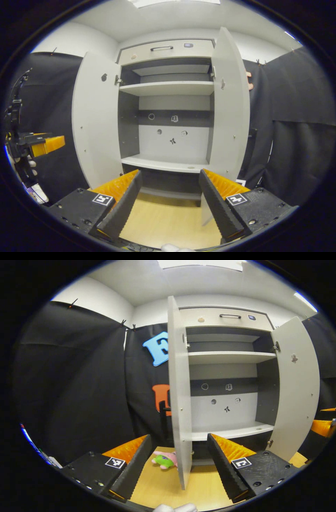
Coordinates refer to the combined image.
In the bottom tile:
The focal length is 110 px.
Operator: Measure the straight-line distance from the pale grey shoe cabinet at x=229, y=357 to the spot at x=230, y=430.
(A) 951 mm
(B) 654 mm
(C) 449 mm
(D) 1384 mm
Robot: C
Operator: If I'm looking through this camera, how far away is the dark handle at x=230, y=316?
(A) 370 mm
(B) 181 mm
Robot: A
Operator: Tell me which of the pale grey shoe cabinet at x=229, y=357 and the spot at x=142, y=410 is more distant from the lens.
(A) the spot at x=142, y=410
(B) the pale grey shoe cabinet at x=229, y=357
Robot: A
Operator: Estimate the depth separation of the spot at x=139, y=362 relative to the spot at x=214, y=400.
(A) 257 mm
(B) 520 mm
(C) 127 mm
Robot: A
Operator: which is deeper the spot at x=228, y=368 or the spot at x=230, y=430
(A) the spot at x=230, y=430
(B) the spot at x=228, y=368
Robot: B
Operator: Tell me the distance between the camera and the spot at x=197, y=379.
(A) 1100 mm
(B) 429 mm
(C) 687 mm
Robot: C
